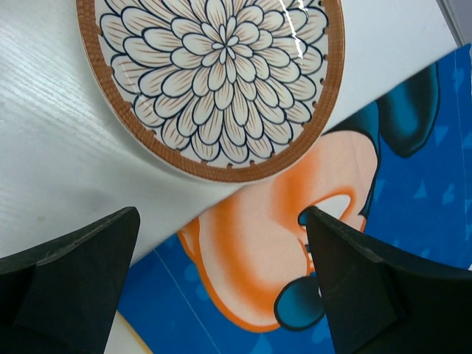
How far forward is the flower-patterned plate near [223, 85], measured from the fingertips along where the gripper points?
It's 12.3 cm.
